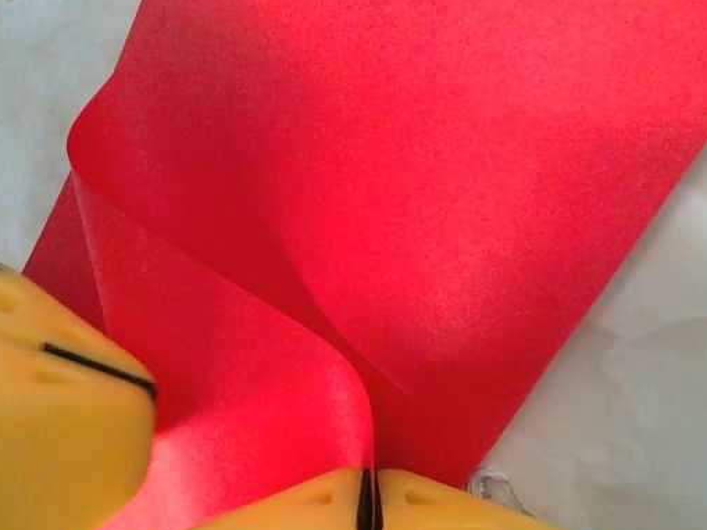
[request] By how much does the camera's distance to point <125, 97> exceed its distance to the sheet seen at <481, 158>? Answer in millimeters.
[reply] 26 mm
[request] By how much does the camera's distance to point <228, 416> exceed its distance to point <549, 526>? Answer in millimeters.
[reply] 32 mm
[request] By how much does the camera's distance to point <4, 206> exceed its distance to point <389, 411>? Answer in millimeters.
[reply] 39 mm
